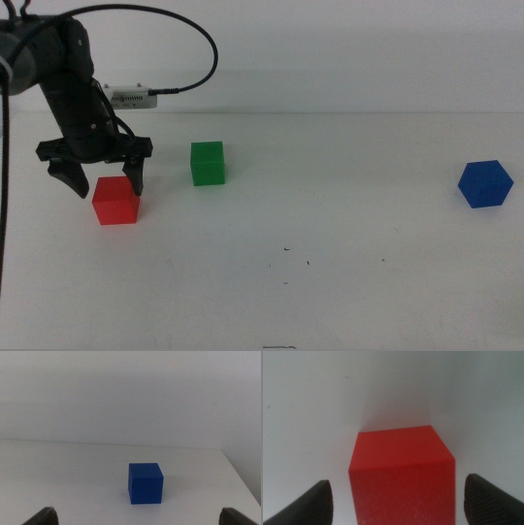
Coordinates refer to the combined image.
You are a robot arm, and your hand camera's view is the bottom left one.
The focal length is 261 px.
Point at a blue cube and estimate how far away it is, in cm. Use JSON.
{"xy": [145, 483], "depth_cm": 41.3}
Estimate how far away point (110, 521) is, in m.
0.389
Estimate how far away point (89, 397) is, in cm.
62.4
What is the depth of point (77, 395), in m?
0.625
